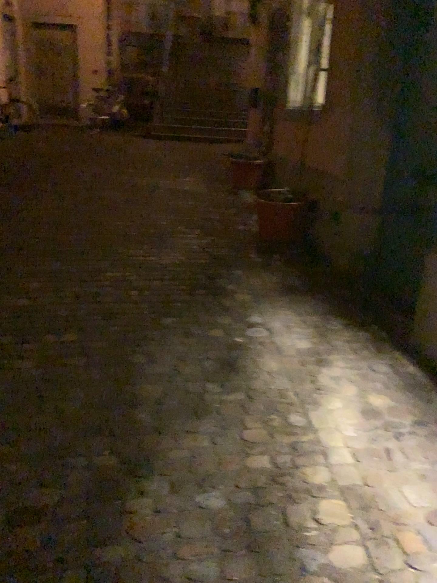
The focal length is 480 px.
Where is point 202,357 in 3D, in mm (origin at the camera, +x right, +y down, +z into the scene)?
(-77, 373, 2488)

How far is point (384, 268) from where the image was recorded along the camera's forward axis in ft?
10.6

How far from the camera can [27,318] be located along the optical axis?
2.80m

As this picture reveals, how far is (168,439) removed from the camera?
1.92 metres

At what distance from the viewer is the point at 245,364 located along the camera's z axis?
8.00ft

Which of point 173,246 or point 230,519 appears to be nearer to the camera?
point 230,519

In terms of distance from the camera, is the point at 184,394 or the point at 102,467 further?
the point at 184,394

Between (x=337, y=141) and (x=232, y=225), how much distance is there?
4.35 feet

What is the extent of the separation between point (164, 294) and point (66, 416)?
1.30 metres

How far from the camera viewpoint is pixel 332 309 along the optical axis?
303 cm

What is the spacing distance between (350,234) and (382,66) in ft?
3.77

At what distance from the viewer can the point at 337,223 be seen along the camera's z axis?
3.65 m

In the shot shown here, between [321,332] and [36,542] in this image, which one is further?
[321,332]

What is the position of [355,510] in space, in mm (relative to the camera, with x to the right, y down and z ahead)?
(460, 752, 1616)

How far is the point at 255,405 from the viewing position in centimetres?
213

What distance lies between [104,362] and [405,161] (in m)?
2.28

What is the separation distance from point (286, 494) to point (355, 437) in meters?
0.43

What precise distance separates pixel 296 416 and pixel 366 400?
0.35 meters

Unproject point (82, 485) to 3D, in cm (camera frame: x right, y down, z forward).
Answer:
(-48, 70, 170)

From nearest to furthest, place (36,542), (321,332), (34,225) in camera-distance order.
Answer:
(36,542), (321,332), (34,225)

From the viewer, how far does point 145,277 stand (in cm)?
343

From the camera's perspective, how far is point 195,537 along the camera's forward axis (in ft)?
4.96

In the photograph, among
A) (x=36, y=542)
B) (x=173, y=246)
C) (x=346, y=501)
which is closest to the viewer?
(x=36, y=542)
